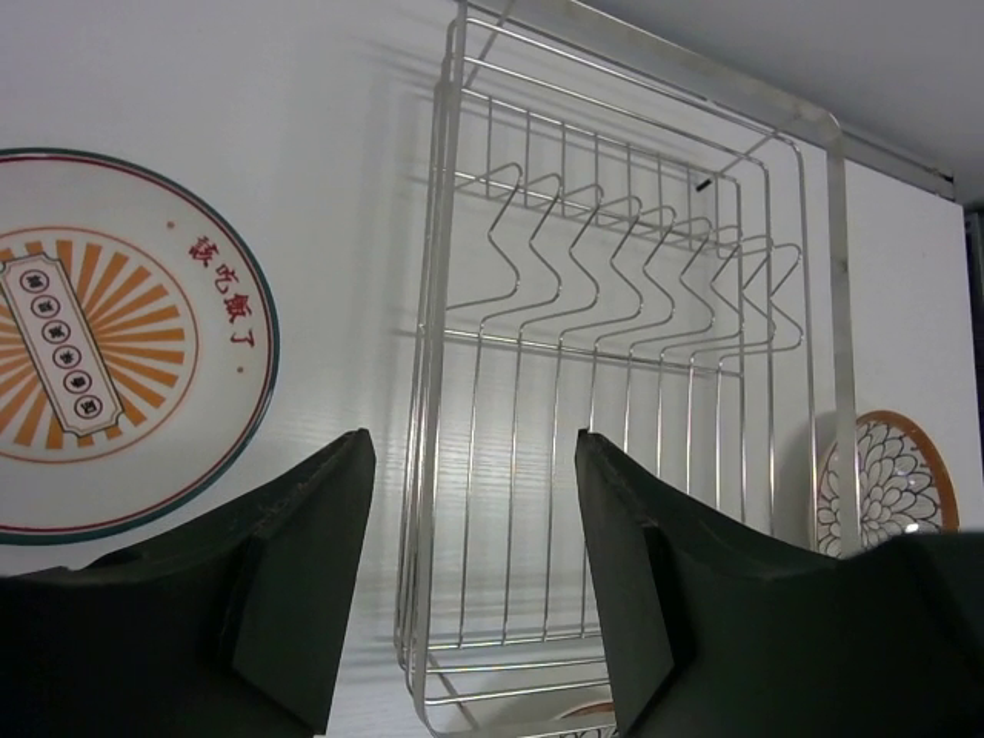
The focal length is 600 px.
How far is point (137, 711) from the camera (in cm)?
5.9
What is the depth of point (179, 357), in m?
0.33
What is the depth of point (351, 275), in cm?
38.4
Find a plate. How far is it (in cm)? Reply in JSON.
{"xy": [139, 315], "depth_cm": 32.7}
